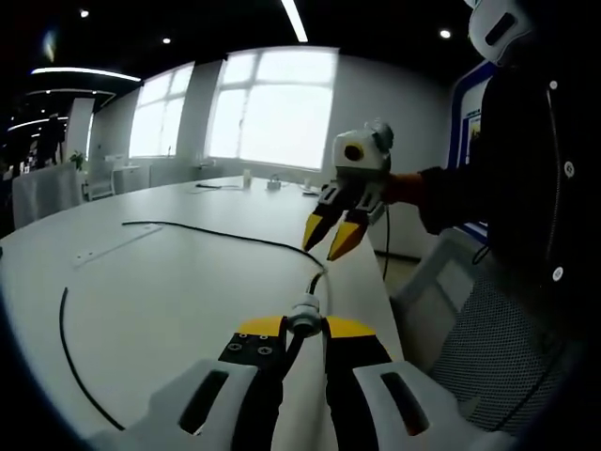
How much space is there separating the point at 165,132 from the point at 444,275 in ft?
13.536

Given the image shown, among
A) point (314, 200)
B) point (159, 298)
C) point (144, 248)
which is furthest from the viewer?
point (314, 200)

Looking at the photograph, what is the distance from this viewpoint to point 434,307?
0.234 meters

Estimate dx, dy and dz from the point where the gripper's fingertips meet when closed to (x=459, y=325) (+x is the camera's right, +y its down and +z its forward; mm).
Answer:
(193, 65, 53)

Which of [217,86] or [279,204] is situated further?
[217,86]

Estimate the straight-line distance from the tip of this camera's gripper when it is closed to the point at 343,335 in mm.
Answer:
35

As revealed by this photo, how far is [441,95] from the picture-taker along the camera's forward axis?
1721 mm

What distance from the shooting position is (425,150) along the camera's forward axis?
2.009m

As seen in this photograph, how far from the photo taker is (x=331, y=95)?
208.4 centimetres

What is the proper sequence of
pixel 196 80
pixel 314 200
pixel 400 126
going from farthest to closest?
pixel 196 80 > pixel 400 126 > pixel 314 200

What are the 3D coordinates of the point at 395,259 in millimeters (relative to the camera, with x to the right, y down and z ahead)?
(1274, 447, 2511)

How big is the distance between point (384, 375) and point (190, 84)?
12.810 ft

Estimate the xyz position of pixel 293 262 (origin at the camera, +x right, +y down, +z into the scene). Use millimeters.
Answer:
(-21, 74, 414)

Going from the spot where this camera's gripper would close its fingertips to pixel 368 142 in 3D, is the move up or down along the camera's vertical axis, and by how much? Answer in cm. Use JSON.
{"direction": "up", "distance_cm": 16.7}

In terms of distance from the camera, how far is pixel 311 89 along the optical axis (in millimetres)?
2127

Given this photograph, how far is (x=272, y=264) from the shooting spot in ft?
1.293

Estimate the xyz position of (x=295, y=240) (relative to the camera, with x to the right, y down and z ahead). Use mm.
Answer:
(-22, 34, 540)

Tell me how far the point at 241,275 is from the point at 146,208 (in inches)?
22.30

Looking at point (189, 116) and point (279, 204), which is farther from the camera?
point (189, 116)

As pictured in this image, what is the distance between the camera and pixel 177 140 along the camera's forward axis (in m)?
2.640

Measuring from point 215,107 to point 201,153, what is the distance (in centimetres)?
76.0

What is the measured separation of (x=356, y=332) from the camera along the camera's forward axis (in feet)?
0.287

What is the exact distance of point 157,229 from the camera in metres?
0.434

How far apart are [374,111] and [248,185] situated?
181.2 centimetres

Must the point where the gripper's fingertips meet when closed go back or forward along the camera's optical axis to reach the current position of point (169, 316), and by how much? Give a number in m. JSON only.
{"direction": "forward", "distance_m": 0.086}

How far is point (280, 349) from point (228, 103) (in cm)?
317.2

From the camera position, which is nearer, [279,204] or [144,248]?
[144,248]
